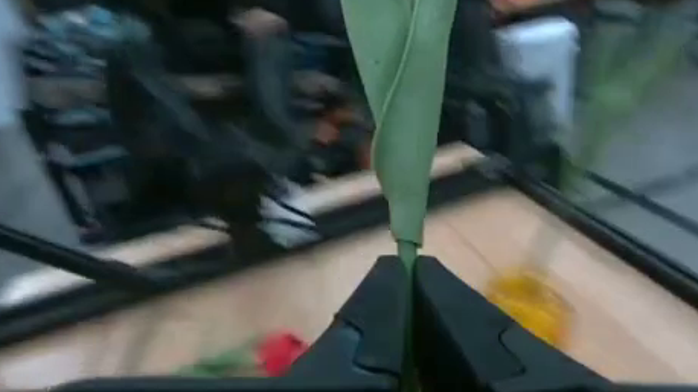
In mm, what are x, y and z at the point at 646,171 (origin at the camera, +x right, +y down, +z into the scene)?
(1431, -117, 2293)

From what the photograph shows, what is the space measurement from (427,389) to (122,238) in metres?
2.941

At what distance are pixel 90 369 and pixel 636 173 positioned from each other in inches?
96.91

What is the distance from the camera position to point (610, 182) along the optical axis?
7.414 feet

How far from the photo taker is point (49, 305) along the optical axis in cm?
62.8

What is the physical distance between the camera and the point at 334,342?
0.218 ft

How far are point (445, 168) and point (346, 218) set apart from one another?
7.25 inches

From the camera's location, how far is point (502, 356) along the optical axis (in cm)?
6.3

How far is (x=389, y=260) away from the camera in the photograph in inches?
4.04

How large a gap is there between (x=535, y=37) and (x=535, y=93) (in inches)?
24.87

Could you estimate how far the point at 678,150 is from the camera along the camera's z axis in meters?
2.417

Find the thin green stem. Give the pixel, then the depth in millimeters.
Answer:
(407, 275), 94 millimeters

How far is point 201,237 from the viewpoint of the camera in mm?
727

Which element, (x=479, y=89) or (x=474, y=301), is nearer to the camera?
(x=474, y=301)

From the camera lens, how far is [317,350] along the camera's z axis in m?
0.065

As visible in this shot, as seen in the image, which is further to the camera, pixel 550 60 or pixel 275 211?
pixel 550 60

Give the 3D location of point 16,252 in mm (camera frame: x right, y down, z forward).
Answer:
(-370, 63, 557)

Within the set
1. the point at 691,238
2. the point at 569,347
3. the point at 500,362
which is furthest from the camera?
the point at 691,238
